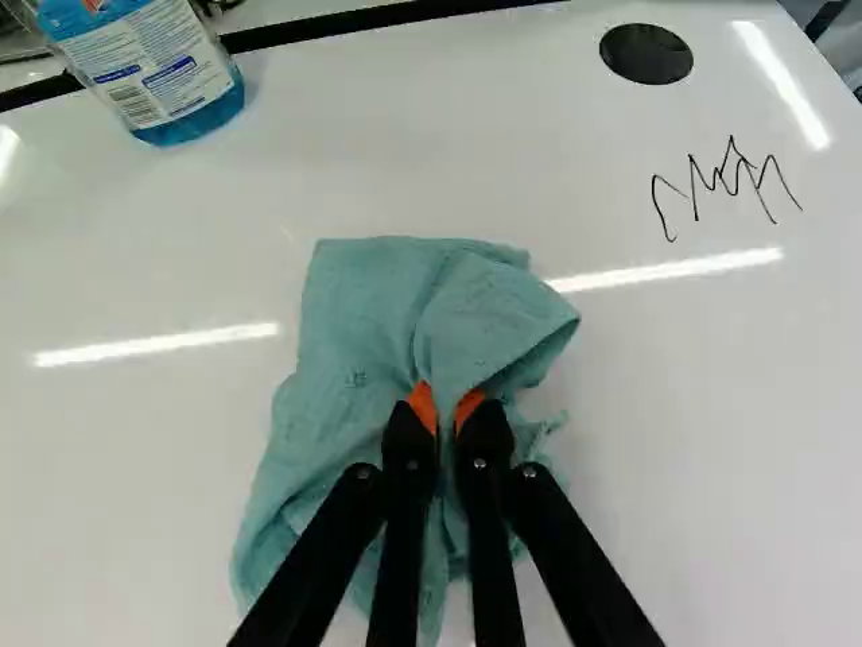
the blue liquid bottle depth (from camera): 0.236 m
